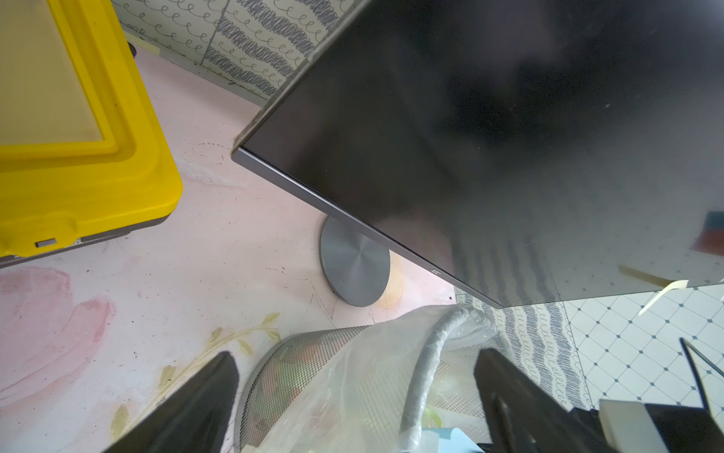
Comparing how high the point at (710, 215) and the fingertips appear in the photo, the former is higher.
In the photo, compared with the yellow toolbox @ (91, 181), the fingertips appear lower.
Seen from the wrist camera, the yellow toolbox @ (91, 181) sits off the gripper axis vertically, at 0.04 m up.
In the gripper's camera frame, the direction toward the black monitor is up.
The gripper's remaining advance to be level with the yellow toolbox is 0.07 m.
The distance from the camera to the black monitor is 0.16 m.
